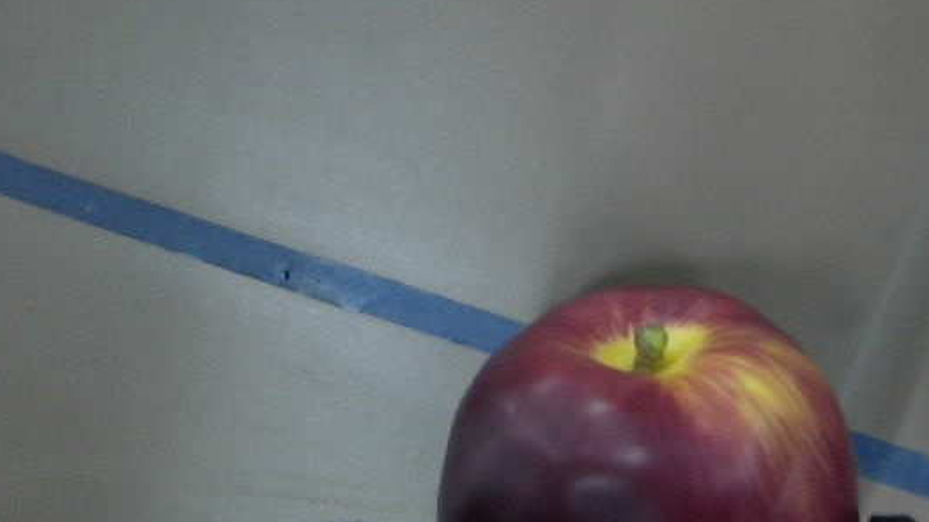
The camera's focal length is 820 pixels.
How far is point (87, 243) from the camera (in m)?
0.199
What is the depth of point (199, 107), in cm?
19.1
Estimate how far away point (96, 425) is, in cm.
20.8
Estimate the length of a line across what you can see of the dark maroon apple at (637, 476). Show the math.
Actual size: about 7.6 cm
Endpoints: (443, 476), (855, 476)
Size in pixels = 855 - 443 = 412 px
